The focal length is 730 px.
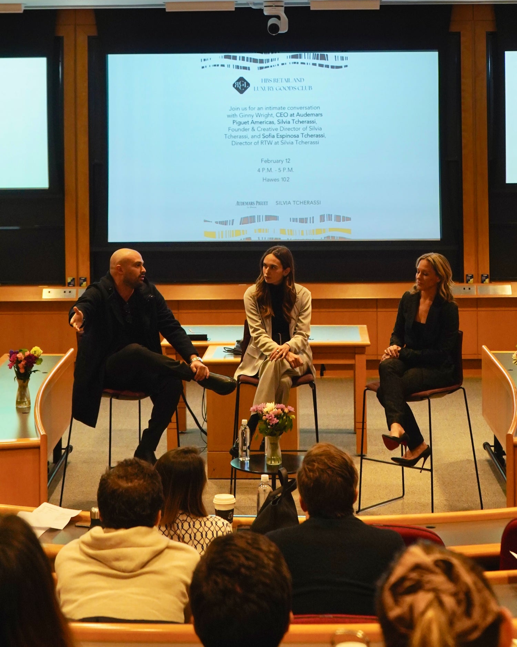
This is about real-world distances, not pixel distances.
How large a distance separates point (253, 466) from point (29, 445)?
1019 millimetres

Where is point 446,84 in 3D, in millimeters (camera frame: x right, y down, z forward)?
(1836, -2334, 7121)

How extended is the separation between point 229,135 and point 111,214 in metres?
1.43

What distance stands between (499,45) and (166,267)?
12.9ft

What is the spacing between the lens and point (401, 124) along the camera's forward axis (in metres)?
7.25

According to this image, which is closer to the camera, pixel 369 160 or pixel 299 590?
pixel 299 590

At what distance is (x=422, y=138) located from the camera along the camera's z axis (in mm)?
7246

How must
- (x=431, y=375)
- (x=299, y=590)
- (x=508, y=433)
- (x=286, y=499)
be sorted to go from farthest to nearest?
(x=431, y=375) > (x=508, y=433) > (x=286, y=499) > (x=299, y=590)

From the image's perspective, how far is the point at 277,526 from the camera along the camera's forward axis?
2188 millimetres

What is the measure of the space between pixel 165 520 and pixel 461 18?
649cm

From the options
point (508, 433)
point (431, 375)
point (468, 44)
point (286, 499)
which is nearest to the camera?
point (286, 499)

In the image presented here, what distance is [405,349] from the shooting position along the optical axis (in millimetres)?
4035

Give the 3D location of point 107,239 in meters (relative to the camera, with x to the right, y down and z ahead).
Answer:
(-1.53, -0.85, 7.39)

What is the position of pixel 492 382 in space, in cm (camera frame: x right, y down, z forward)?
(140, 35, 436)

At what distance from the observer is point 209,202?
739cm

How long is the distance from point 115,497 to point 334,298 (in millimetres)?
5489

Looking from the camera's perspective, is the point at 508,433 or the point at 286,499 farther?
the point at 508,433

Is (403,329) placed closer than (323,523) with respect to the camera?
No

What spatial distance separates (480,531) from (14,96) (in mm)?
6563

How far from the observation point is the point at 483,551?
80.7 inches

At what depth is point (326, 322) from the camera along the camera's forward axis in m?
7.19

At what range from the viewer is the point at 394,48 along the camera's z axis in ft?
23.4

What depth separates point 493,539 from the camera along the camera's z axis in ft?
7.28
